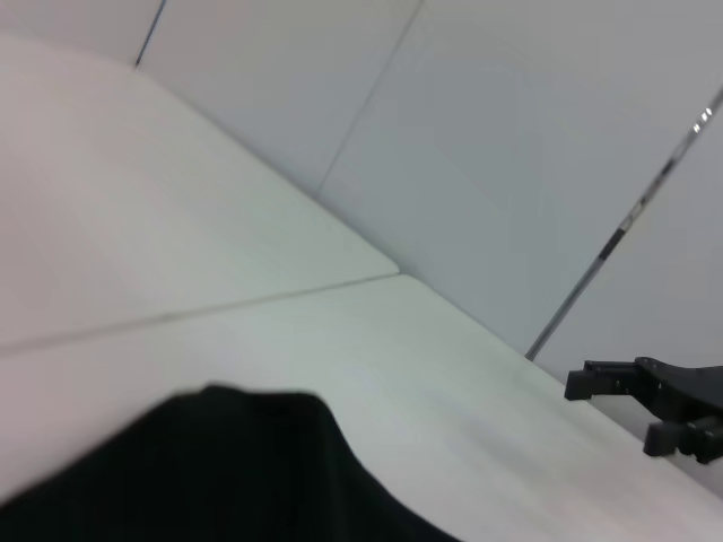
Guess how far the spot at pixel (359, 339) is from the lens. around 0.682 m
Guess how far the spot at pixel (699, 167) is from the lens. around 0.792 m
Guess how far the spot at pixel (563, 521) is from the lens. around 0.578 m
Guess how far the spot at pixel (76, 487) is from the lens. around 0.331 m
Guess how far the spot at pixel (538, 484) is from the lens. around 0.611 m
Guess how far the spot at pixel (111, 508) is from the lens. around 0.330 m
